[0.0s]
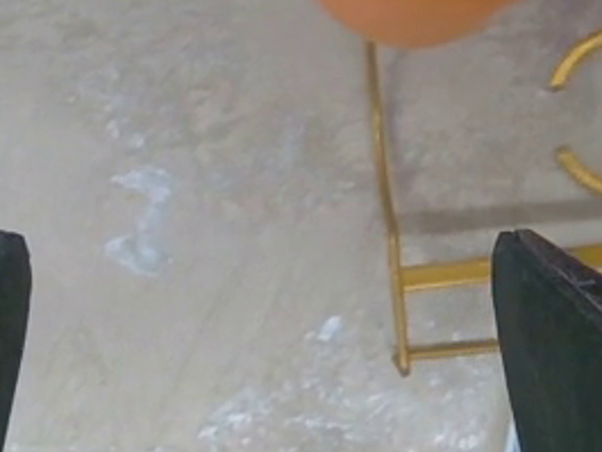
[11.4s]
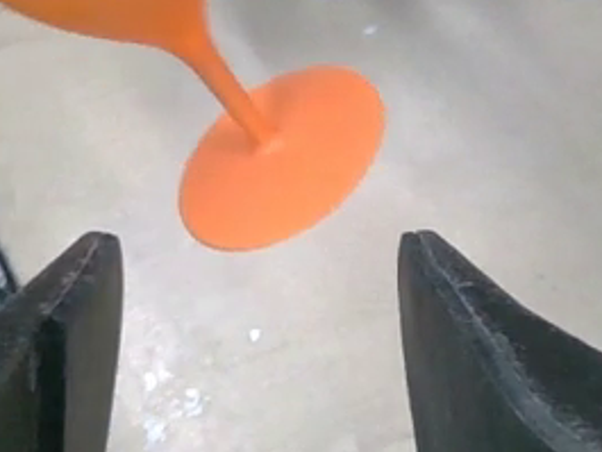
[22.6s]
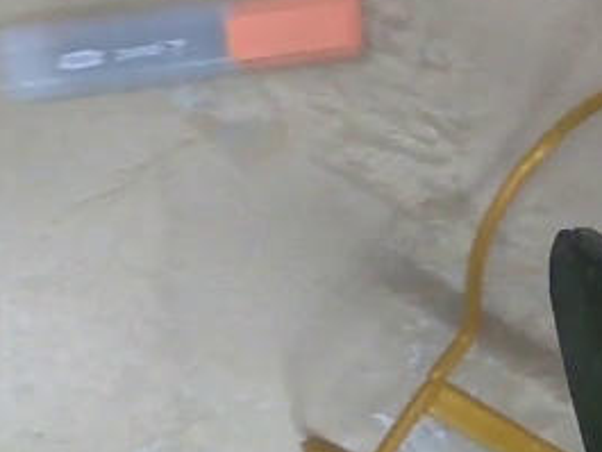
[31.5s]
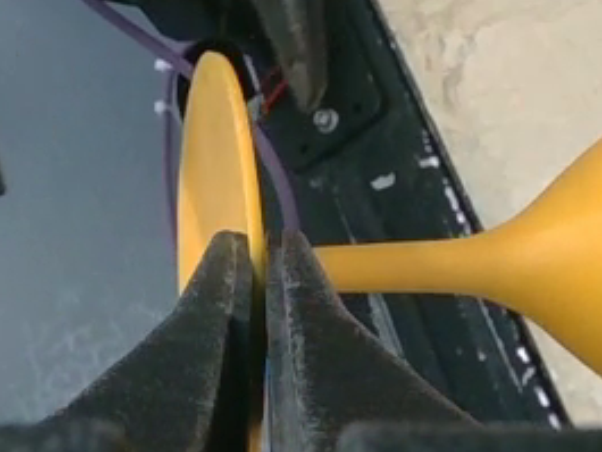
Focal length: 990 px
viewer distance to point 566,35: 47.6 cm
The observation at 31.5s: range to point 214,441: 7.4 cm
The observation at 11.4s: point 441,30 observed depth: 49.7 cm
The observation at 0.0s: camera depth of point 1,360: 13.3 cm
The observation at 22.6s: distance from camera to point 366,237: 34.9 cm
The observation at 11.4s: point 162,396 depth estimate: 49.6 cm
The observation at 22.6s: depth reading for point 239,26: 30.5 cm
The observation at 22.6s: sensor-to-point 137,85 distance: 30.9 cm
